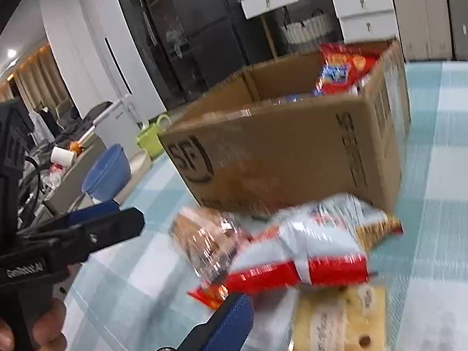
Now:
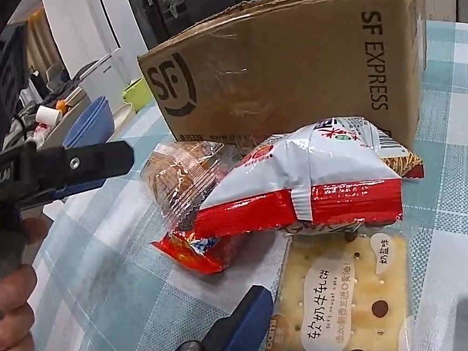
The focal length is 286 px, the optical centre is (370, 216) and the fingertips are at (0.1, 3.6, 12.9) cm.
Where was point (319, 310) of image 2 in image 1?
[321, 343]
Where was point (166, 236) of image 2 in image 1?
[199, 288]
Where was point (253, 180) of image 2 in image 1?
[267, 253]
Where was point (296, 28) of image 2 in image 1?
[288, 126]
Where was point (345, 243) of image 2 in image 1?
[339, 292]
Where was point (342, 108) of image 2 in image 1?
[331, 185]
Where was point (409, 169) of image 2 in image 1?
[389, 230]
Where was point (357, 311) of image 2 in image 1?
[348, 343]
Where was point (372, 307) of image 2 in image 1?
[359, 341]
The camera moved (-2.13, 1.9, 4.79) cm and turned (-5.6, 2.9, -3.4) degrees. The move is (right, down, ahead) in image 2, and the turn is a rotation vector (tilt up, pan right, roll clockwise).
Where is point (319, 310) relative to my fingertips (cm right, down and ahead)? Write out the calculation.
Same point in image 1: (321, 343)
Lens distortion: too large to triangulate
Depth: about 13.2 cm
Right of the camera: about -2.5 cm
Down from the camera: about 4.5 cm
Offset = (right, down, depth) - fingertips = (-2.5, 4.5, 13.2) - (0.1, 3.6, 12.9) = (-2.6, 0.9, 0.3) cm
Would the fingertips close on that exact spot? maybe
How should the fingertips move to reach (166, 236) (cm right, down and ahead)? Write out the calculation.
Same point in image 1: (199, 288)
Lens distortion: too large to triangulate
Depth: about 16.9 cm
Right of the camera: about -14.9 cm
Down from the camera: about 1.4 cm
Offset = (right, down, depth) - fingertips = (-14.9, 1.4, 16.9) - (0.1, 3.6, 12.9) = (-15.0, -2.2, 4.0) cm
Would the fingertips close on that exact spot? no
